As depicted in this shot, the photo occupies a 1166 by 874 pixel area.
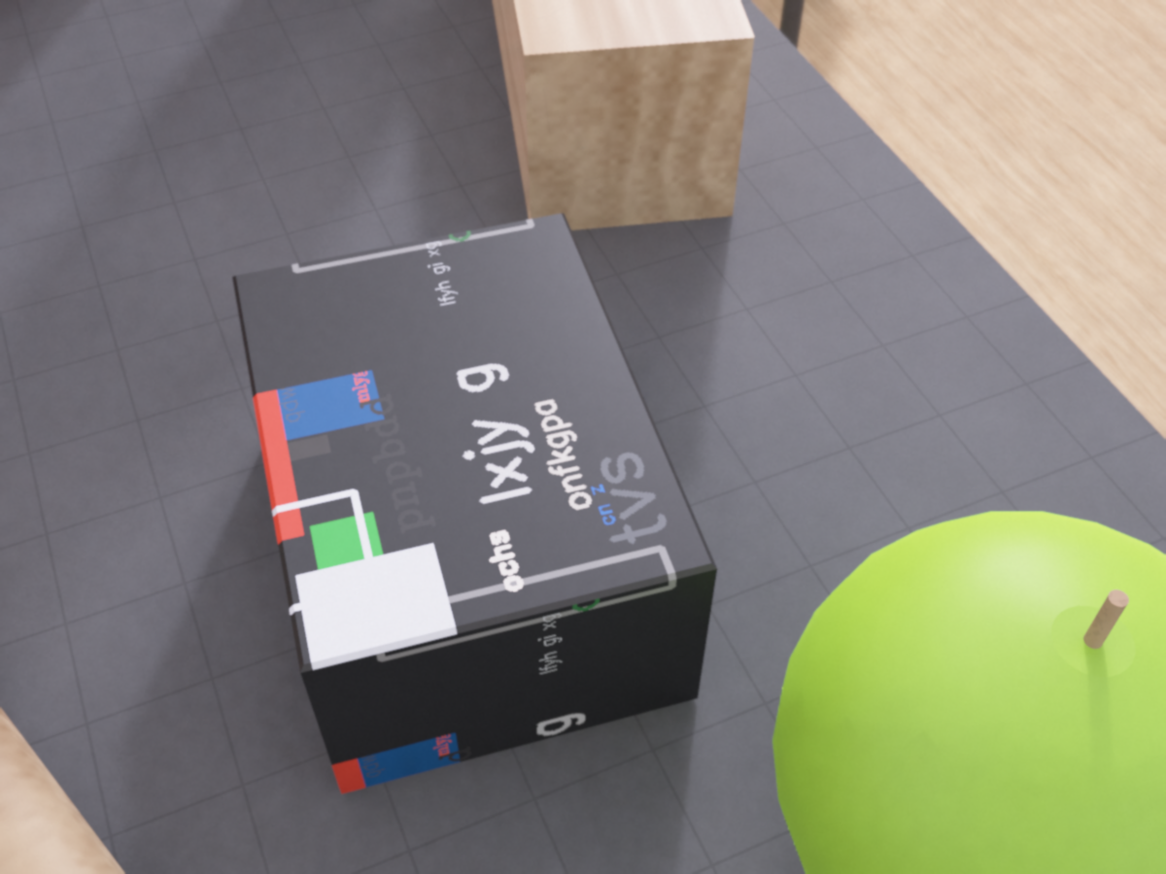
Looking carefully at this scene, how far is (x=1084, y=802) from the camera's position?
15.6cm

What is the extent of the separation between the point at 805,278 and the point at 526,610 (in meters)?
0.14

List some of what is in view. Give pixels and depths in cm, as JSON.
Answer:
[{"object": "box", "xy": [468, 500], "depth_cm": 20.9}]

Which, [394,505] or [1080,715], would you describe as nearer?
[1080,715]

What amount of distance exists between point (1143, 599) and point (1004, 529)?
21mm

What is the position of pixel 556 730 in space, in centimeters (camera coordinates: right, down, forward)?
(-0.5, 5.2, 22.8)

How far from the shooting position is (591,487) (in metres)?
0.21

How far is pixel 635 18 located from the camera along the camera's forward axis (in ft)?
0.94

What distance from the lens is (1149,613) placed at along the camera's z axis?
0.554ft

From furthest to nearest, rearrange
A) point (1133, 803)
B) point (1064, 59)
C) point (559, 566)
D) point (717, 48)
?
point (1064, 59), point (717, 48), point (559, 566), point (1133, 803)

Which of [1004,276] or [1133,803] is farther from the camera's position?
[1004,276]

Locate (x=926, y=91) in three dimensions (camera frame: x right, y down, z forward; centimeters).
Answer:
(51.3, -51.6, 190.8)

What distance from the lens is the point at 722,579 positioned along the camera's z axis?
25.2cm

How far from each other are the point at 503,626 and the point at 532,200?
0.14m

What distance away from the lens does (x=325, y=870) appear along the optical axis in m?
0.21

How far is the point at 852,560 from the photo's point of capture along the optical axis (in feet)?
0.83

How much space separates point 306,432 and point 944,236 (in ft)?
0.57

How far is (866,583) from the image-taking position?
7.31 inches
